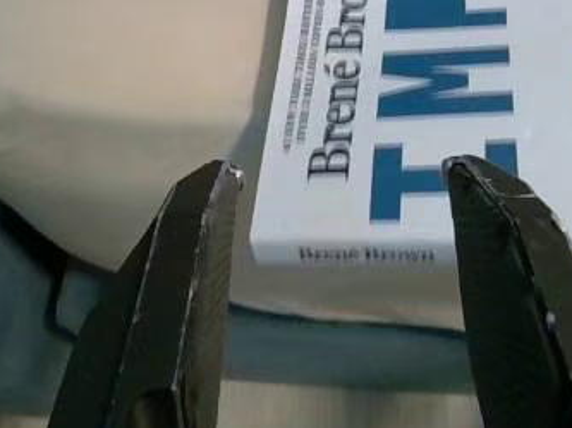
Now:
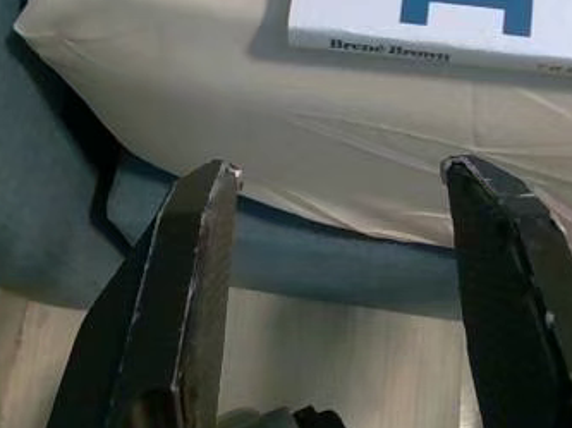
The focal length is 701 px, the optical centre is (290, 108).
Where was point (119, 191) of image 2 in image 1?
[67, 296]
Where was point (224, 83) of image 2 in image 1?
[131, 187]
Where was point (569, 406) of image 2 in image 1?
on the gripper
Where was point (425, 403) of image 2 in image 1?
out of view
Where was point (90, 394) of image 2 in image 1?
on the gripper
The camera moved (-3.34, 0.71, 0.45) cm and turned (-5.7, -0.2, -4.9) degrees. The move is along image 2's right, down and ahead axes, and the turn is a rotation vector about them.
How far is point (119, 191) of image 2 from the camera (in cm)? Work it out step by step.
Match in image 1: (67, 296)
Lens distortion: small
Without the rotation = (67, 296) rotated by (5.7, 0.2, 4.9) degrees = (62, 204)
Disparity in x = 62 − 119 = -57 px
Pixels from centre = 62 − 290 = -228 px
Depth = (focal length × move right − pixels from centre × move ahead) / disparity = (701 × (-3.34) − (-228) × 0.45) / (-57) = (-2341.34 − (-102.6)) / (-57) = -2238.74 / (-57) = 39.3 cm
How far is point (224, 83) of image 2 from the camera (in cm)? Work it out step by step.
Match in image 1: (131, 187)
Lens distortion: small
Without the rotation = (131, 187) rotated by (5.7, 0.2, 4.9) degrees = (131, 103)
Disparity in x = 131 − 224 = -93 px
Pixels from centre = 131 − 290 = -159 px
Depth = (focal length × move right − pixels from centre × move ahead) / disparity = (701 × (-3.34) − (-159) × 0.45) / (-93) = (-2341.34 − (-71.55)) / (-93) = -2269.79 / (-93) = 24.4 cm
